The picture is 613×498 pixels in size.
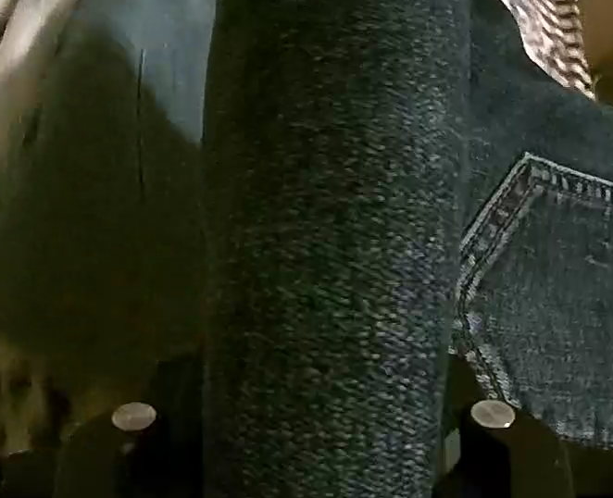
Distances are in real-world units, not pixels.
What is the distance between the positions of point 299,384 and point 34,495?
4.6 cm

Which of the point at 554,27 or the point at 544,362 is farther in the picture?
the point at 554,27

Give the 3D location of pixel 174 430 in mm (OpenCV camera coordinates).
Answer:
(-21, 31, 88)

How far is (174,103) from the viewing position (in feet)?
0.79

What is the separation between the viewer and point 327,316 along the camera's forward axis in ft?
0.24

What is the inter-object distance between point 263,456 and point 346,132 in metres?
0.04

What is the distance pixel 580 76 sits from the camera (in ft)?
2.22

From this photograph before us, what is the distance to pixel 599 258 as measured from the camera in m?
0.17

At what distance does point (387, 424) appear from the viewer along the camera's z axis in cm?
7.2

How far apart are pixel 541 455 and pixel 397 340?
1.21 inches

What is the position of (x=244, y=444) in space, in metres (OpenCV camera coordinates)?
(-0.008, 0.027, 0.073)

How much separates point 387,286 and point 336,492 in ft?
0.10

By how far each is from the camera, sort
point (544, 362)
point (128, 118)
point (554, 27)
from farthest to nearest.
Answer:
point (554, 27), point (128, 118), point (544, 362)

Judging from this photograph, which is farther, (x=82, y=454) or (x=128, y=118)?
(x=128, y=118)

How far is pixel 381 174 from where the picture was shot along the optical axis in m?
0.08

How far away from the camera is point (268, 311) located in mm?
75

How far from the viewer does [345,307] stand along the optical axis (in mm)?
74
